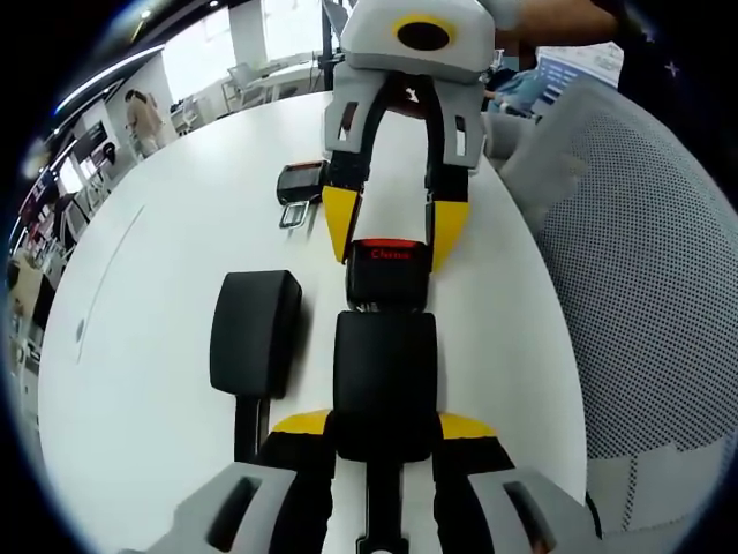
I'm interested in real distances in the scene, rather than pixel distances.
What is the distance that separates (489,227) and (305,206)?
168mm

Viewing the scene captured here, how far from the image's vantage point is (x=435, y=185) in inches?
5.31

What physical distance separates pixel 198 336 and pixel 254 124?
18.82 inches

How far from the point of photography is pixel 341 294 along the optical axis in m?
0.17

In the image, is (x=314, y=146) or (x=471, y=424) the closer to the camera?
(x=471, y=424)

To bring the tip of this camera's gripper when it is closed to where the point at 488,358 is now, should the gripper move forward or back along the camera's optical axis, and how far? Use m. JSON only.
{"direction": "forward", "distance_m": 0.029}

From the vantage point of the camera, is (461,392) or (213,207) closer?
(461,392)

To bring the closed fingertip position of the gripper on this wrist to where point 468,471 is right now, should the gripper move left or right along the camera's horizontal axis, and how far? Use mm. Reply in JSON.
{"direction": "right", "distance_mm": 24}

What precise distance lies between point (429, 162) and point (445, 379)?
13.6cm

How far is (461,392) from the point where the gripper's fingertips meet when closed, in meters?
0.05

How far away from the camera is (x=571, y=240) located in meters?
0.17

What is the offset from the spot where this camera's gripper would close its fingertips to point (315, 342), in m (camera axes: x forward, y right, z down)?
(0.037, -0.044, -0.028)

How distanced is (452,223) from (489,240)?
0.231 ft

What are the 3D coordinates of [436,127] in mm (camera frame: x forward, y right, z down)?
(124, 36, -104)

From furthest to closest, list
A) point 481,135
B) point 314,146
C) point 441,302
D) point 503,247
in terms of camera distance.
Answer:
point 314,146
point 503,247
point 441,302
point 481,135

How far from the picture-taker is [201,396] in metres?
0.13

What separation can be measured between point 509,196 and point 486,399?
0.697 feet

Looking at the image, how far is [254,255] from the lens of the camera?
0.19m

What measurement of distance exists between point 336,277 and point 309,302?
0.089 feet

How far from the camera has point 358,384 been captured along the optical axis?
10.7cm

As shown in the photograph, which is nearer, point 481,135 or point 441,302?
point 481,135

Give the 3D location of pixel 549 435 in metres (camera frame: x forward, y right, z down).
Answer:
(0.114, 0.116, 0.096)

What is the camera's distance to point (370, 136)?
128 millimetres

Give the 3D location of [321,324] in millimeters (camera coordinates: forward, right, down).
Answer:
(158, -38, 20)

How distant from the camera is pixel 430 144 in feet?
0.43

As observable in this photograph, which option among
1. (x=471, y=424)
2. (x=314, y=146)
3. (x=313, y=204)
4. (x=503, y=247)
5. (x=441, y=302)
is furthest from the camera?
(x=314, y=146)

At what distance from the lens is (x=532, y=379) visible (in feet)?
0.44
